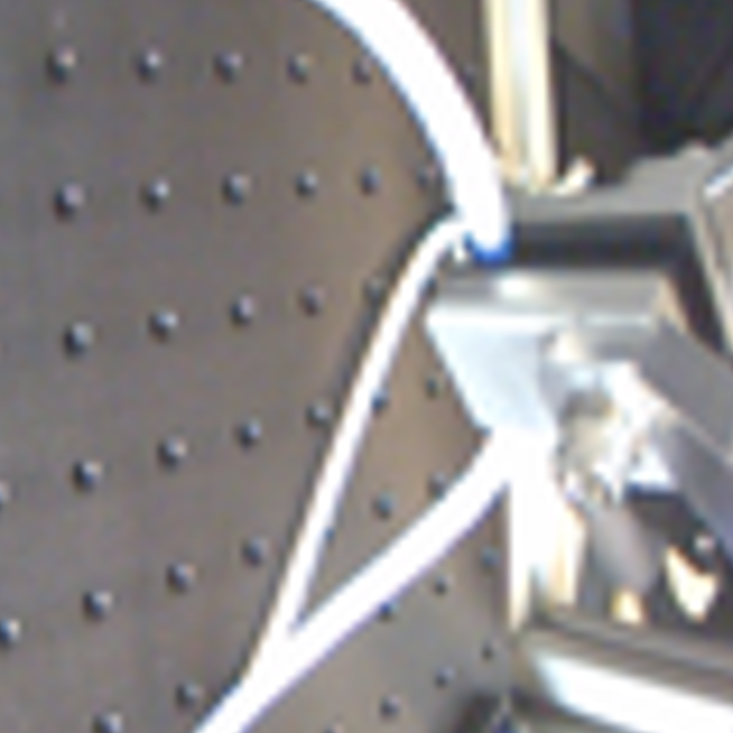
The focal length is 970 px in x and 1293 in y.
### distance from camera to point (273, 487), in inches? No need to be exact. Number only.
11

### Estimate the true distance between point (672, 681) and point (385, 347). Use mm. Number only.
136

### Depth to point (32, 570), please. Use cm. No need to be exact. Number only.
22

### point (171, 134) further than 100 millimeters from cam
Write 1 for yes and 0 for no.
1

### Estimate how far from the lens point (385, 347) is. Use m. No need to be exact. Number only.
0.30

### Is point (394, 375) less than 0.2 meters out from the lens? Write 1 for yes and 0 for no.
0

